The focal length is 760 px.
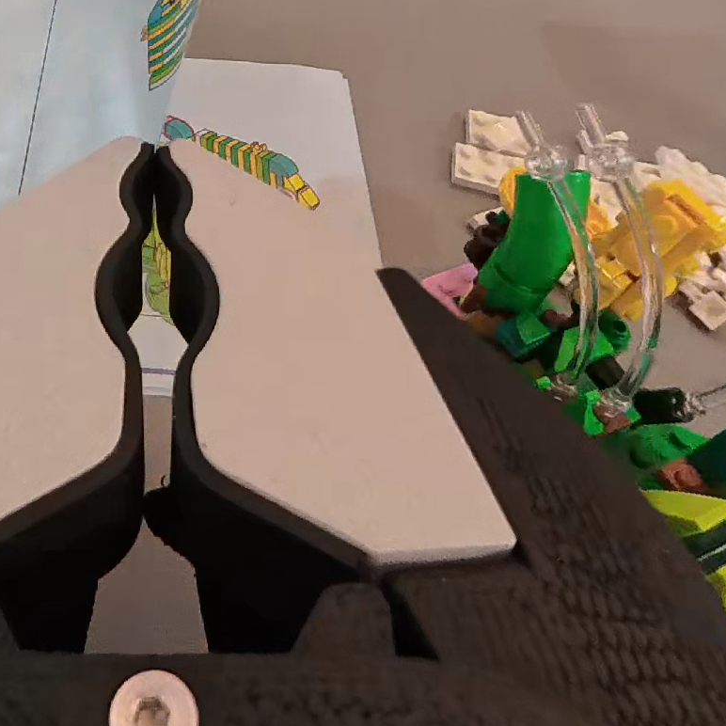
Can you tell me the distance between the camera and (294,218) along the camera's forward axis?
0.343ft

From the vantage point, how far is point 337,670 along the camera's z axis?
0.195 feet

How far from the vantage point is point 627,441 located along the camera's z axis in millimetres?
212

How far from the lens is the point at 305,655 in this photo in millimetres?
63

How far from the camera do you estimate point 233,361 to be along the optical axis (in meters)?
0.083

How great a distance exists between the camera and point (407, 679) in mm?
61
